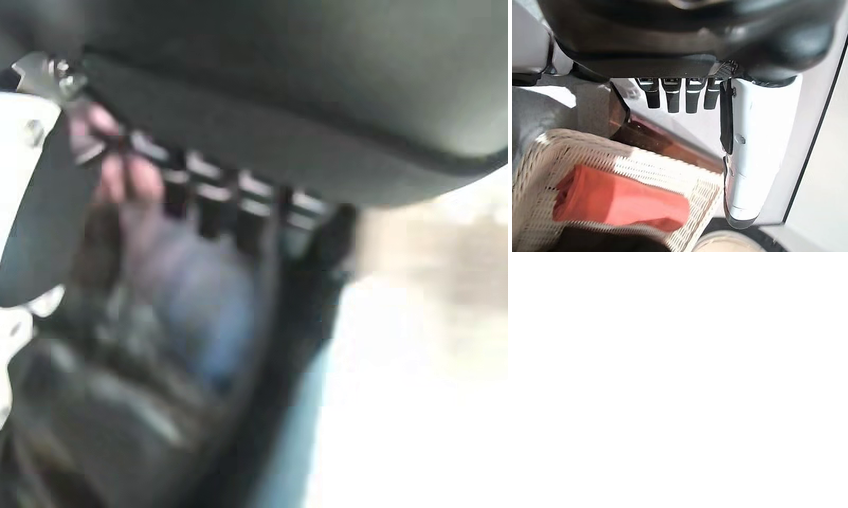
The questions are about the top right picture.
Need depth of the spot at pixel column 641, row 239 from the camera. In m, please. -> 0.33
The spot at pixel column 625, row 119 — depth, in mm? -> 269
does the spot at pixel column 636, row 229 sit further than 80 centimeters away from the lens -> Nope
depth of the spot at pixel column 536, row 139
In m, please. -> 0.17
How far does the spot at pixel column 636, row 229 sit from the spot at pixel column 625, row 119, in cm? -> 22
